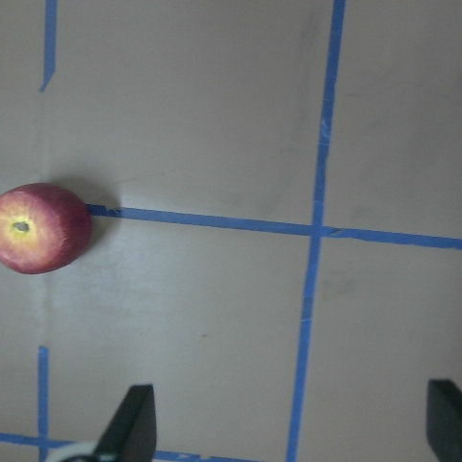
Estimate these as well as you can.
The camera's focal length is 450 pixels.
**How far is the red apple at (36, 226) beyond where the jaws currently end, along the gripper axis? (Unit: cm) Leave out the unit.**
19.3

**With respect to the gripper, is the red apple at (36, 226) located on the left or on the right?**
left

